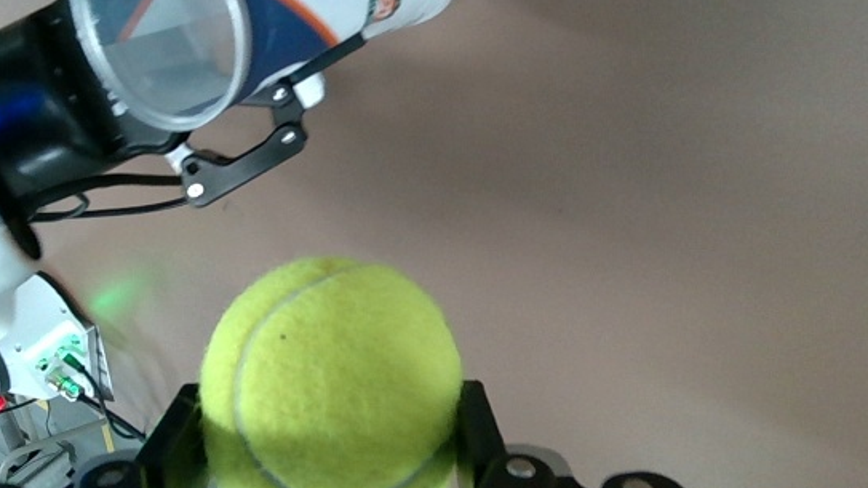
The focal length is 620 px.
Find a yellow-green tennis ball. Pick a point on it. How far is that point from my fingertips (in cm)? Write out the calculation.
Where the fingertips would meet: pixel (332, 407), depth ≈ 16.4 cm
Yellow-green tennis ball: pixel (331, 372), depth ≈ 12.9 cm
Ahead = object depth - fingertip depth = 12.9 - 16.4 = -3.5 cm
Right of the fingertips ≈ 0.2 cm
Down from the fingertips ≈ -2.0 cm
Distance = sqrt(ahead^2 + right^2 + down^2) = sqrt((-3.5)^2 + 0.2^2 + (-2.0)^2) = 4.0 cm
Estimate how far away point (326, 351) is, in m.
0.131
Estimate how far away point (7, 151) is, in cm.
23.1
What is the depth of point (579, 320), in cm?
49.0
